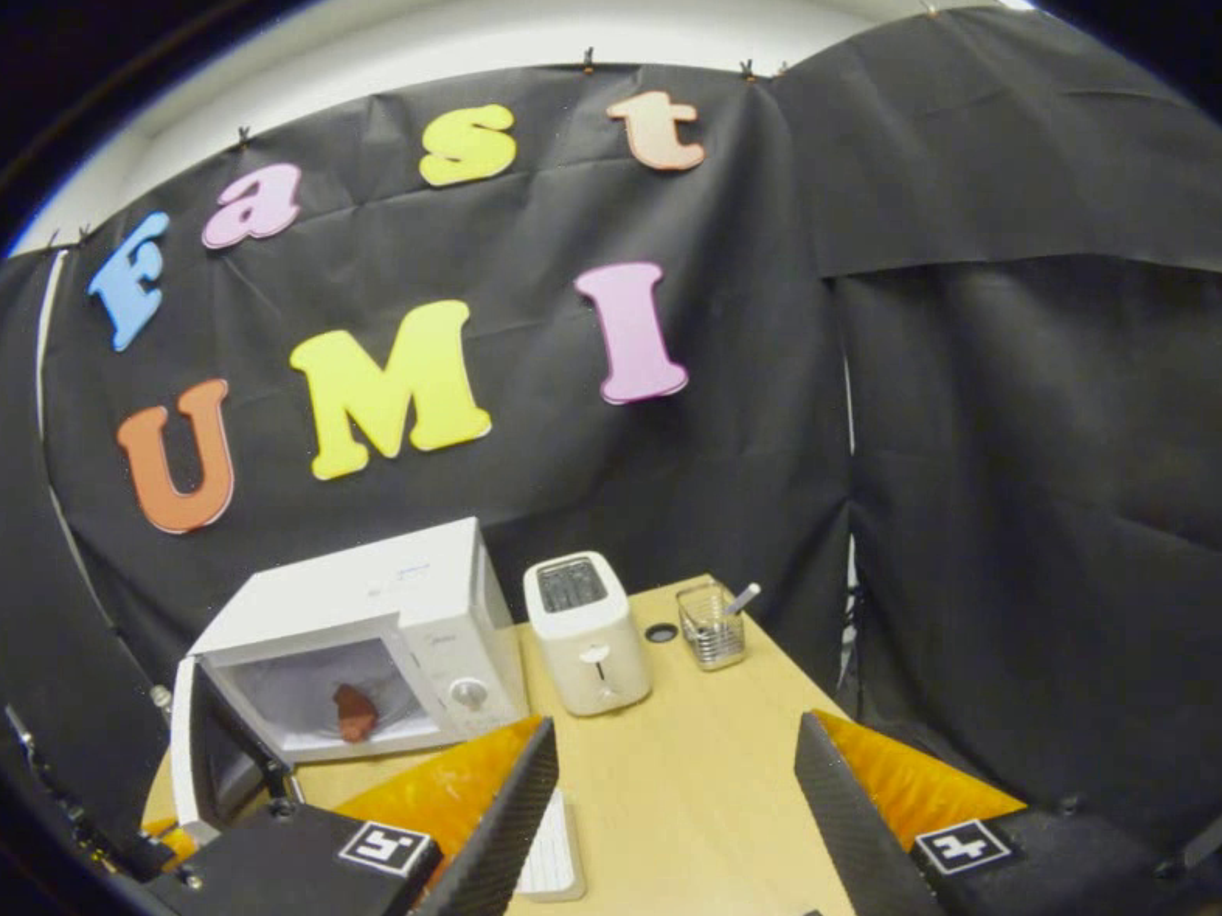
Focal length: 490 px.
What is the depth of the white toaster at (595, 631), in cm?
60.6
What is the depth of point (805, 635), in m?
1.25
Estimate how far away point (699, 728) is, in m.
0.57
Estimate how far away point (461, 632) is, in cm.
47.8
